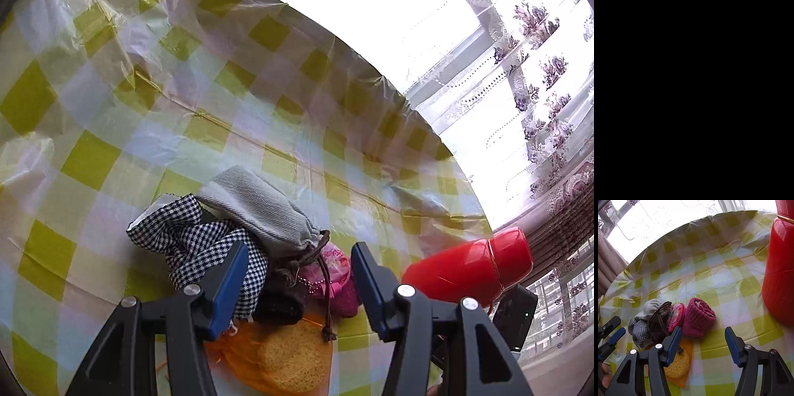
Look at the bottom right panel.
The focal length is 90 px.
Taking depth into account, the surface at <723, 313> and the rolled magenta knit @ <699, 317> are 6.2 cm apart.
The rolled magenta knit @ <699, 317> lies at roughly 15.8 cm from the camera.
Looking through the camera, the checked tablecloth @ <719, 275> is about 26.4 cm away.
